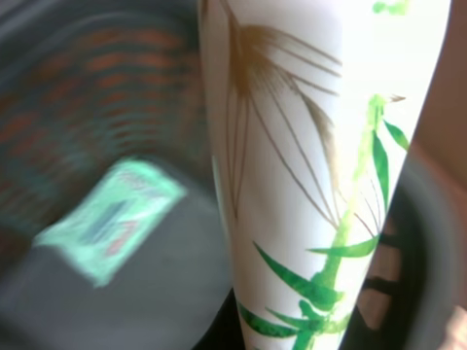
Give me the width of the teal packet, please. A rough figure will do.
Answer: 8 cm or so.
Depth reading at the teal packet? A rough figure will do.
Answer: The depth is 34 cm.
